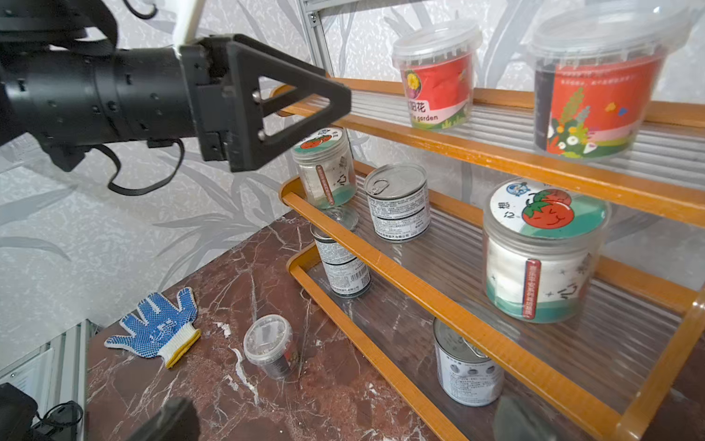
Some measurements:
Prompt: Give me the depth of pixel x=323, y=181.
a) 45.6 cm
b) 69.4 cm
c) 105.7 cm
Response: a)

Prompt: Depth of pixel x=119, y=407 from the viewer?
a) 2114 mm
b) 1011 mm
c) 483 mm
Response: c)

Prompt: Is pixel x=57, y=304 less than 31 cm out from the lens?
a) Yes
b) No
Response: b)

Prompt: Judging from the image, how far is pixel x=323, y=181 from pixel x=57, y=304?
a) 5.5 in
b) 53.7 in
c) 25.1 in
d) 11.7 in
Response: c)

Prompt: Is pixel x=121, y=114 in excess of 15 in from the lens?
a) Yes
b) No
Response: b)

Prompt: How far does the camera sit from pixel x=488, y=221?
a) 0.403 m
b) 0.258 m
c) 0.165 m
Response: b)

